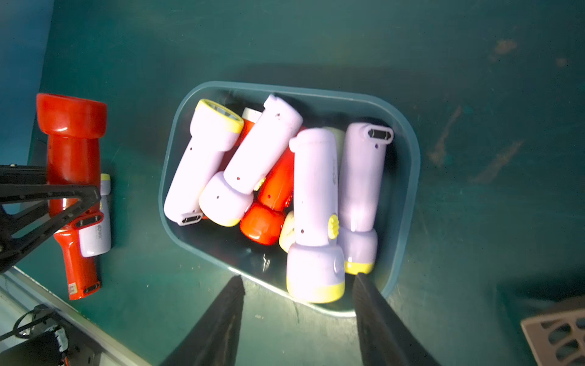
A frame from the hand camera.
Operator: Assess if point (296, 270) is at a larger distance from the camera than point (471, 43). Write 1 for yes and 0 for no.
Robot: 0
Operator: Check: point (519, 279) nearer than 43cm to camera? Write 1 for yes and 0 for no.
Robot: 1
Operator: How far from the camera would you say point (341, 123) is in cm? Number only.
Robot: 20.4
